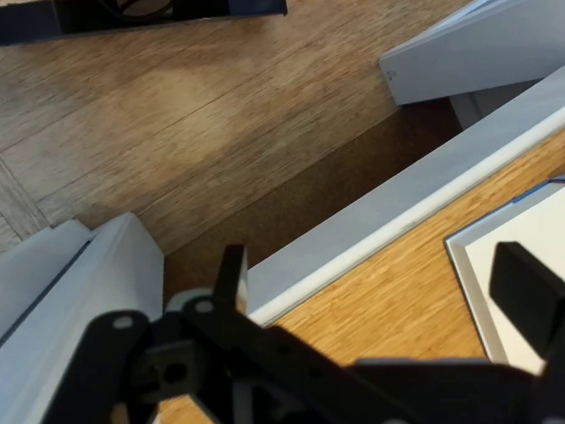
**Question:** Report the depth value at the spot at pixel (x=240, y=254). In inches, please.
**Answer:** 5.7

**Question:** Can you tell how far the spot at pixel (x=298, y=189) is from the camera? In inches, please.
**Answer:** 48.6

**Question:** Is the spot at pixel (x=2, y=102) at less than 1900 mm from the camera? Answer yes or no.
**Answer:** yes

